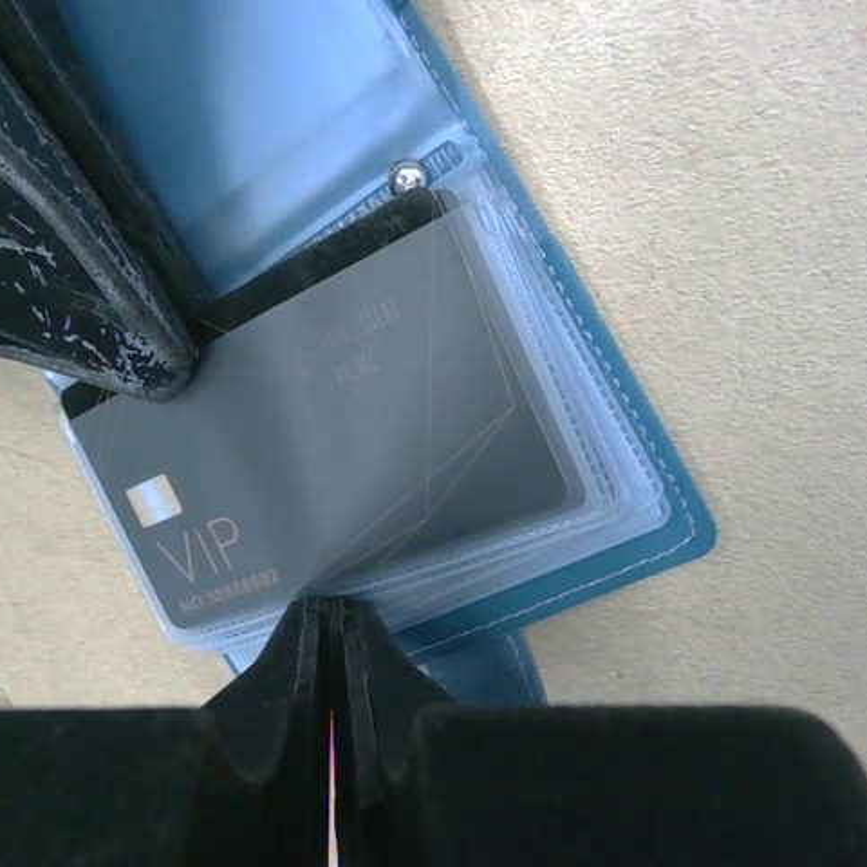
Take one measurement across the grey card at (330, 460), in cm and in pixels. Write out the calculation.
Actual span ≈ 4.9 cm
Endpoints: (263, 315), (380, 567)
Apparent span = √((380 − 263)² + (567 − 315)²) = 278 px
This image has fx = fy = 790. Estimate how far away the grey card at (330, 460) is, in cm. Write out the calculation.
Depth = focal length × actual span / apparent span = 790 × 4.9 / 278 = 13.9 cm
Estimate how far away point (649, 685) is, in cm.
14.5
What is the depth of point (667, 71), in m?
0.116
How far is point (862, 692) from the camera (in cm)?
13.2
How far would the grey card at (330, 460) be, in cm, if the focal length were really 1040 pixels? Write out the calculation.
Depth = focal length × actual span / apparent span = 1040 × 4.9 / 278 = 18.3 cm
